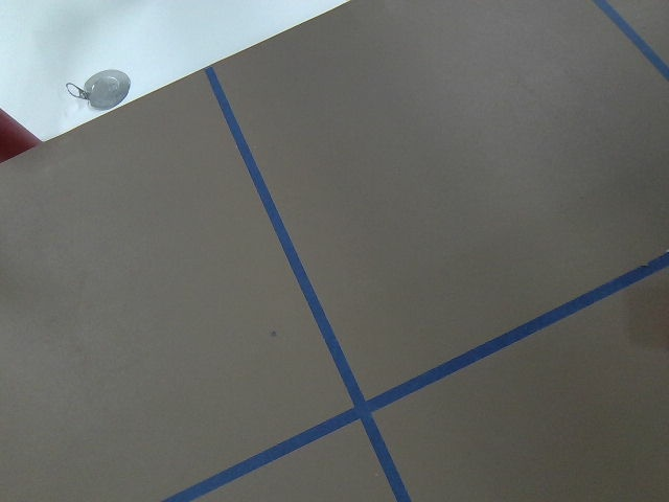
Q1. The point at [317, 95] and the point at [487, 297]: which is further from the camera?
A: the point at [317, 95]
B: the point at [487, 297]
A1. A

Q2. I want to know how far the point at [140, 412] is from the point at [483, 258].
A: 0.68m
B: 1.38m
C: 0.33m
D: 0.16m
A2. C

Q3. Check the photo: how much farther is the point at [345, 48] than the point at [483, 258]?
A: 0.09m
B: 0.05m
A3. A

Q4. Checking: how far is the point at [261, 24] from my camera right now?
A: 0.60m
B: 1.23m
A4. A

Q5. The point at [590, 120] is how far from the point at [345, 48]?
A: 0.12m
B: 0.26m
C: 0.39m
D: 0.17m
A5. B

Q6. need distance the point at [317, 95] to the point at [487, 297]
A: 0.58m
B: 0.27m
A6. B

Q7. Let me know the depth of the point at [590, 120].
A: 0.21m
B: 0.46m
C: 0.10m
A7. B

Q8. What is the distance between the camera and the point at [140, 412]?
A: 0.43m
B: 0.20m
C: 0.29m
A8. A

